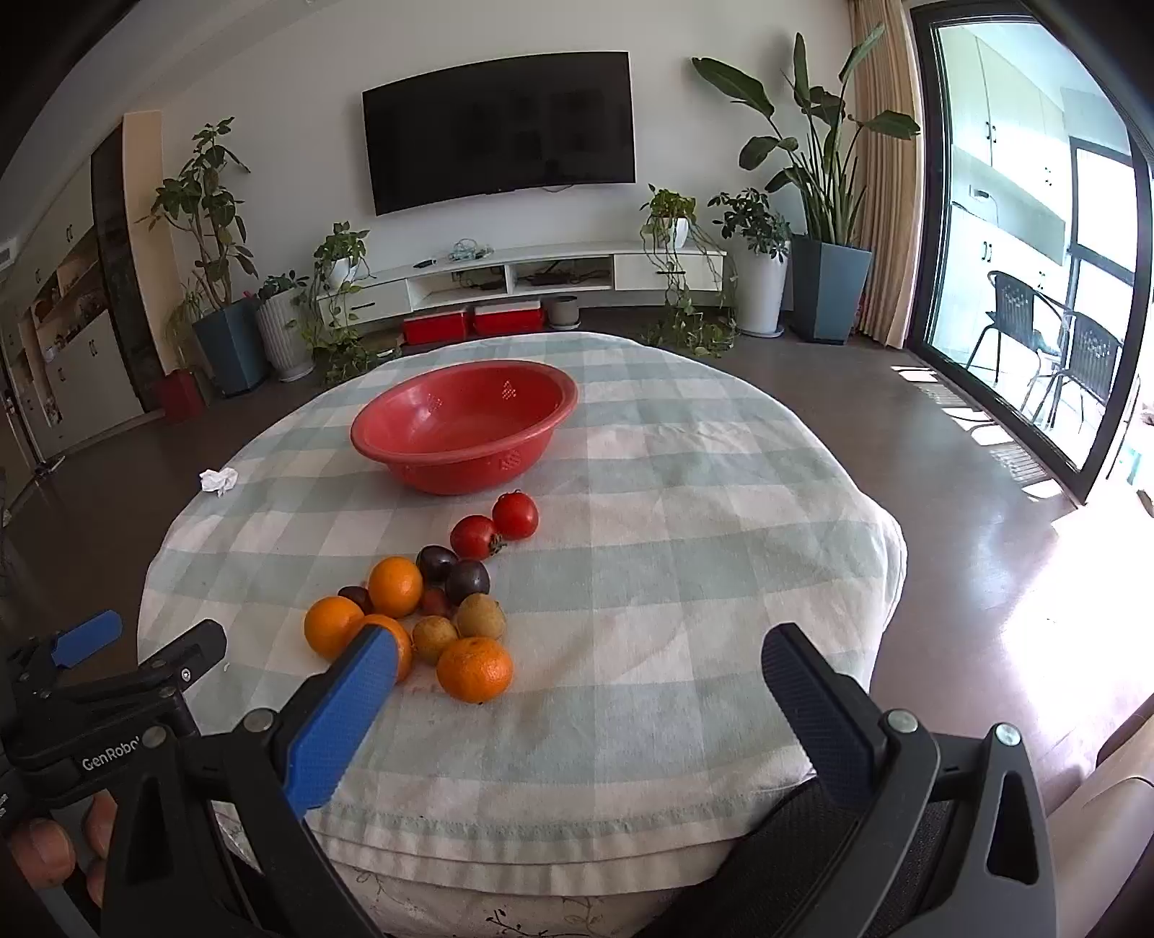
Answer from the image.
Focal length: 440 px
### Would moving the white tissue at pixel <214, 480> leftward in the camera view bring it horizontally closer to the red tomato at pixel <514, 512>?
[a] yes [b] no
[b]

### In the camera image, which way does the gripper travel when it goes straight from the white tissue at pixel <214, 480> over to the red tomato at pixel <514, 512>: right or left?
[a] left [b] right
[b]

